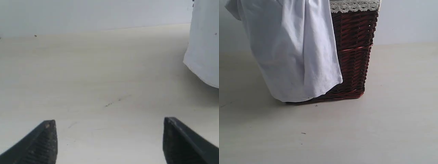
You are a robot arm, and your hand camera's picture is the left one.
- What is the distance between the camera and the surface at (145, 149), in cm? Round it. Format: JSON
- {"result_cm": 30}
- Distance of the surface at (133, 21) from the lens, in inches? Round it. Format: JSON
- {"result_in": 26}
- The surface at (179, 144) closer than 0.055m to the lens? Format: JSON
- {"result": false}
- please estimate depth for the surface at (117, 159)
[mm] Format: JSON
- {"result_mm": 294}
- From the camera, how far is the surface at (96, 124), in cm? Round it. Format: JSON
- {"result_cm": 35}
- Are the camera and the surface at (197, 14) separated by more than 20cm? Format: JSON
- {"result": true}
